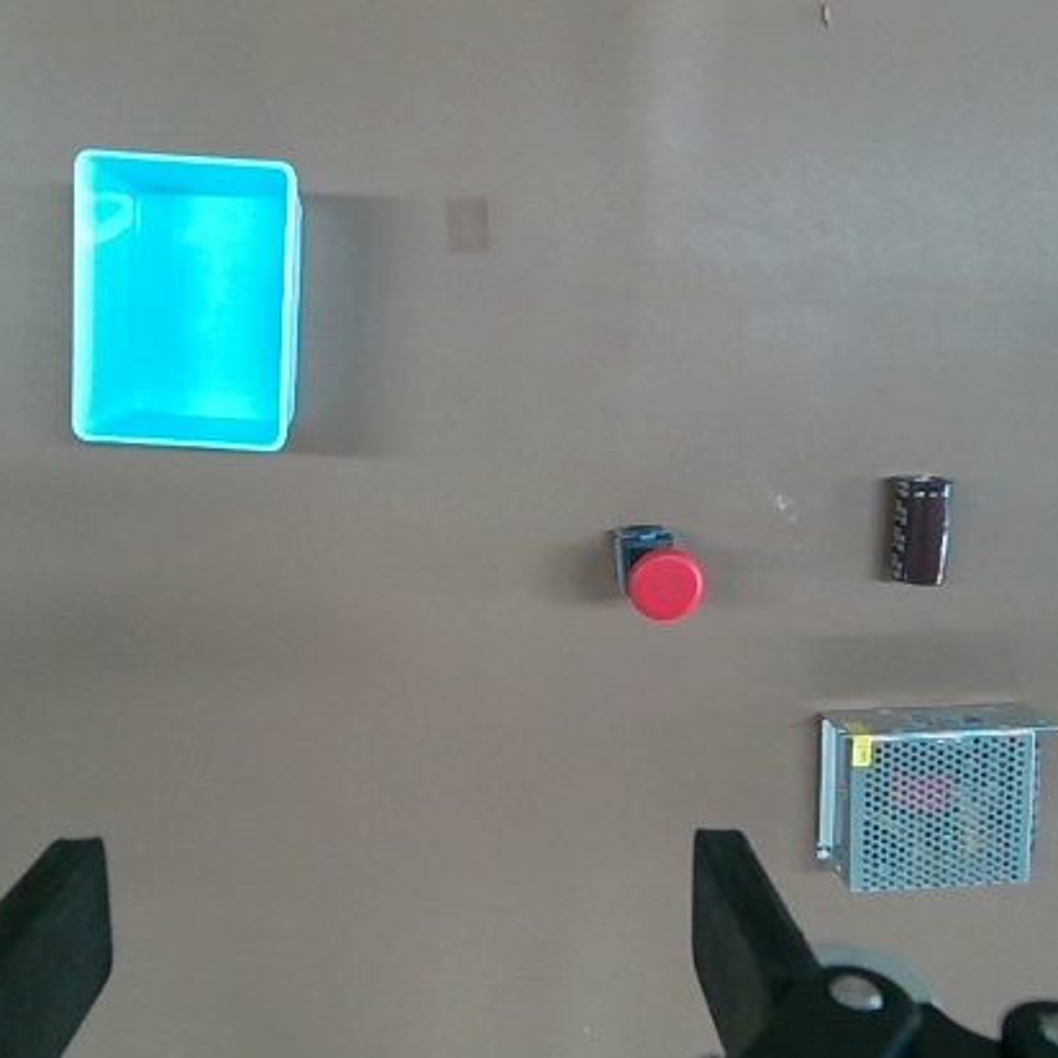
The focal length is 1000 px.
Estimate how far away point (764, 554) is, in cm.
59.4
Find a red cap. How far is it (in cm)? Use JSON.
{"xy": [662, 585], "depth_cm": 51.7}
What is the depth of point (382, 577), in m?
0.59
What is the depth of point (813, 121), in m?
0.56
